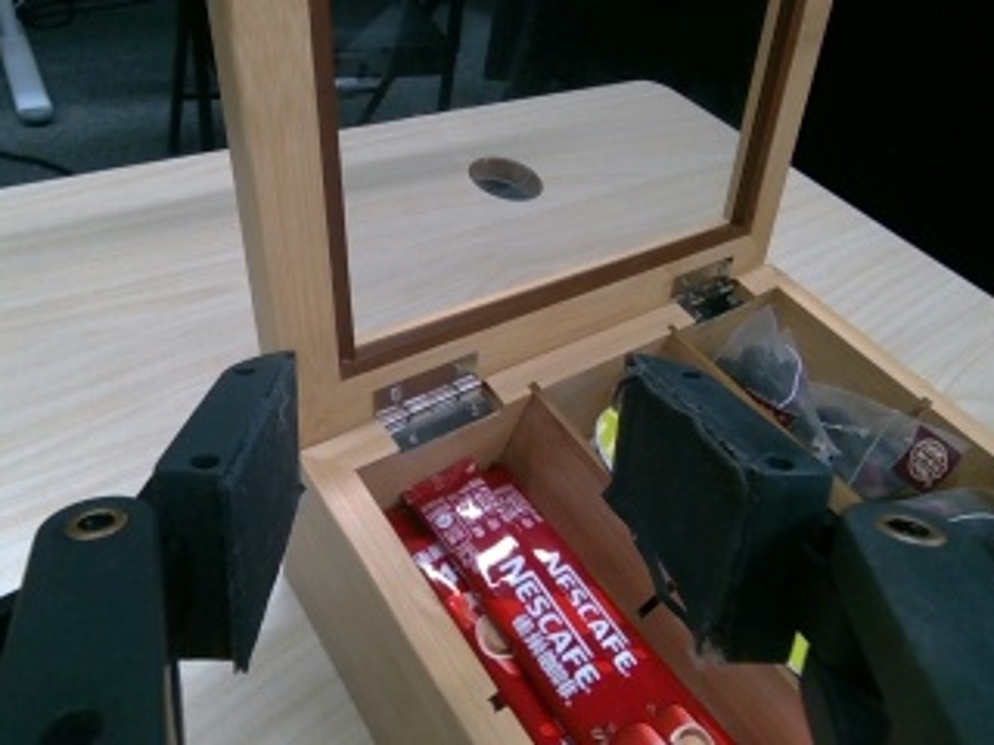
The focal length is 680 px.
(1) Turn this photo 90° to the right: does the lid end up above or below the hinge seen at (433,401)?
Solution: Below.
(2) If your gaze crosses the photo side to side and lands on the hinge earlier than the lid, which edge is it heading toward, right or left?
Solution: Right.
